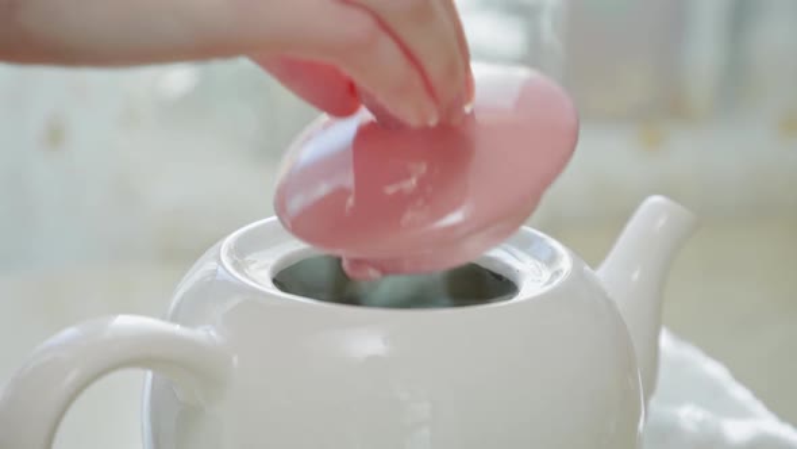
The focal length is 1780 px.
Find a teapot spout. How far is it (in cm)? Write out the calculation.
Position in the image: (646, 275)
Edge pixels: (646, 405), (654, 196)
Span in the image = √((654 - 646)² + (405 - 196)²) = 209 px
Physical span ≈ 6.6 cm
Distance = focal length × physical span / span in the image = 1780 × 6.6 / 209 = 56.2 cm
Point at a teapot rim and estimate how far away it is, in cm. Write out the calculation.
Position in the image: (504, 260)
Edge pixels: (220, 260), (572, 271)
Span in the image = √((572 - 220)² + (271 - 260)²) = 352 px
Physical span ≈ 10.5 cm
Distance = focal length × physical span / span in the image = 1780 × 10.5 / 352 = 53.1 cm
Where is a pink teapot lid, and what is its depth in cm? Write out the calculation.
Position in the image: (428, 179)
Edge pixels: (283, 225), (577, 127)
Span in the image = √((577 - 283)² + (225 - 127)²) = 310 px
Physical span ≈ 8.5 cm
Distance = focal length × physical span / span in the image = 1780 × 8.5 / 310 = 48.8 cm
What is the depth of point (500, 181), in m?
0.48
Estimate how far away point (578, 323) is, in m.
0.50
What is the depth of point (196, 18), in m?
0.41
